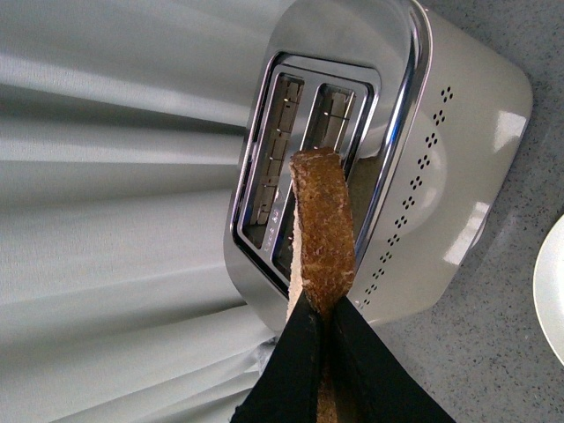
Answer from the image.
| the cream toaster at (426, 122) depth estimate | 197 mm |
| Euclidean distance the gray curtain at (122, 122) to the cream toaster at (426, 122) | 265 mm |
